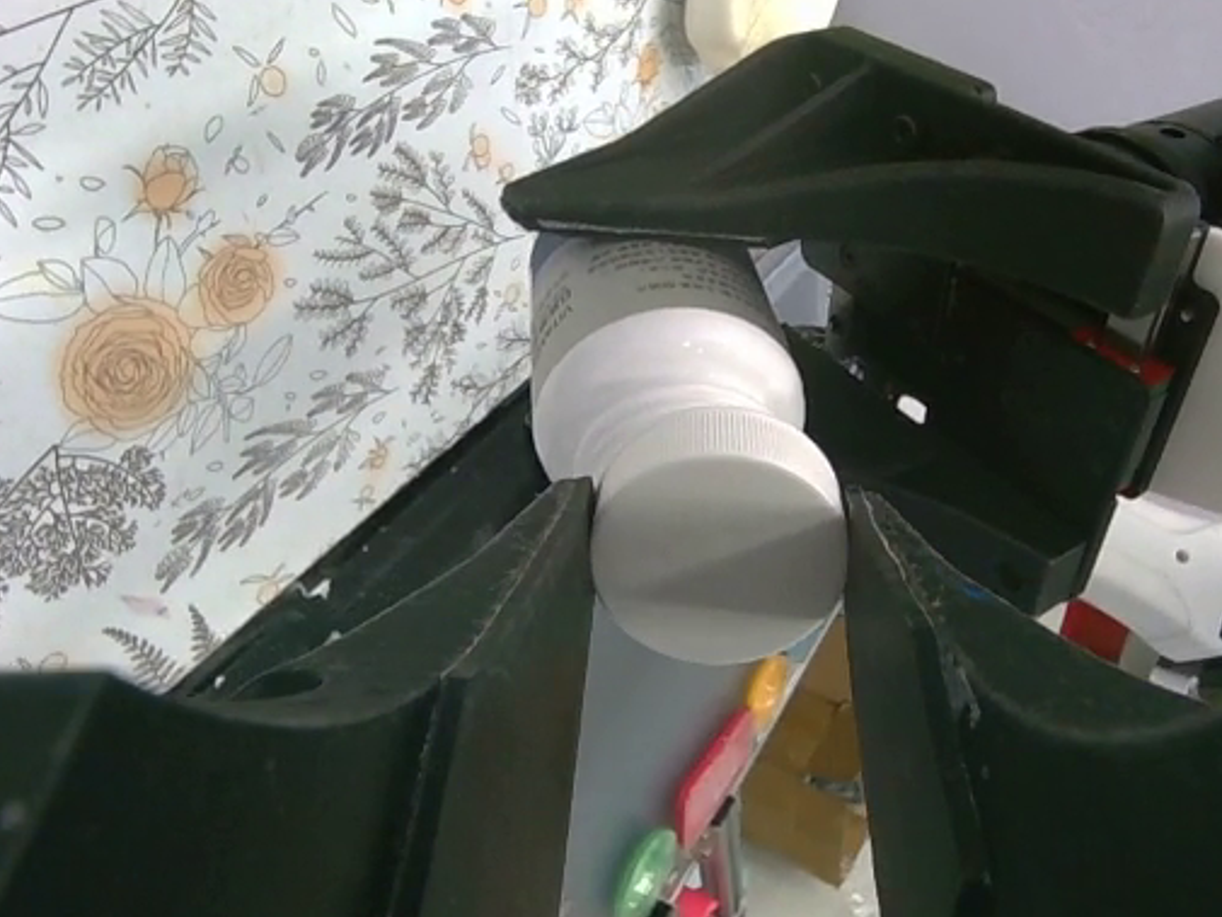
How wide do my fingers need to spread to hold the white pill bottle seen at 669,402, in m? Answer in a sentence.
The physical width of the white pill bottle seen at 669,402 comes out to 0.046 m.
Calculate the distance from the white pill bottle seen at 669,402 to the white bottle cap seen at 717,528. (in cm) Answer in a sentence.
As the crow flies, the white pill bottle seen at 669,402 to the white bottle cap seen at 717,528 is 2.5 cm.
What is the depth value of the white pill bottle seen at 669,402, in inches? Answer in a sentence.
Looking through the camera, the white pill bottle seen at 669,402 is about 6.0 in away.
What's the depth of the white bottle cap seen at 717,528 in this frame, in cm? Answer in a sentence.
The white bottle cap seen at 717,528 is at a depth of 13.7 cm.
